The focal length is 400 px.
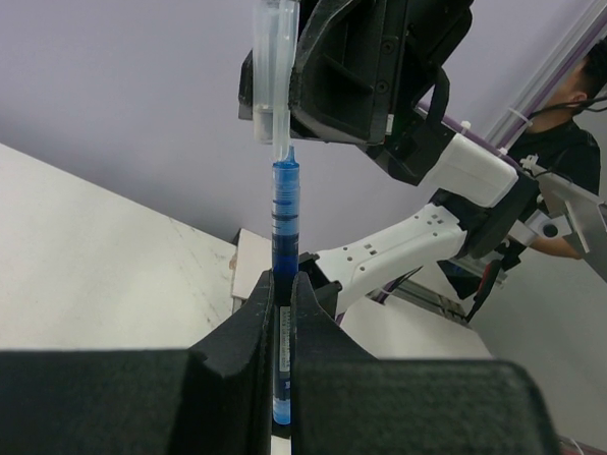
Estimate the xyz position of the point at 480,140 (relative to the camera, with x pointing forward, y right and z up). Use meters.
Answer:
(0.441, 0.197, 0.096)

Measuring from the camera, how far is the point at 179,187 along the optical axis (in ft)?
2.279

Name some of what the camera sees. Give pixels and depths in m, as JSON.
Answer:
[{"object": "blue pen", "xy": [283, 242], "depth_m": 0.138}]

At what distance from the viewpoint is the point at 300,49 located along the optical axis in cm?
13.5

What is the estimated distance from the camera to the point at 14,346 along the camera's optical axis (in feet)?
1.178

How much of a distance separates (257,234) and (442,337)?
17.59 inches

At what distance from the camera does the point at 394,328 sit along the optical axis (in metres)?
0.756

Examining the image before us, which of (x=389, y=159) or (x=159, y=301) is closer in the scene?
(x=389, y=159)

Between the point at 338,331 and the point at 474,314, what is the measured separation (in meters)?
1.015

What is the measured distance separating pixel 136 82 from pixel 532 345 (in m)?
2.773

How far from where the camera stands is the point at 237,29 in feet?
1.928

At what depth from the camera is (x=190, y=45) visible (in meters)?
0.594

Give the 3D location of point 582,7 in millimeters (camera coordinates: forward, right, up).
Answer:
(600, 422, 333)

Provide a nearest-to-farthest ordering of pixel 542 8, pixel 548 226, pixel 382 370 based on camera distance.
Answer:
pixel 382 370 < pixel 542 8 < pixel 548 226

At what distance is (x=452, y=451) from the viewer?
0.096 feet

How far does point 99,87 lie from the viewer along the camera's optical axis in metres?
0.608

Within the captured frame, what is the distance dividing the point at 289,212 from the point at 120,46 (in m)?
0.586

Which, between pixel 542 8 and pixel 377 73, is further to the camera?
pixel 542 8
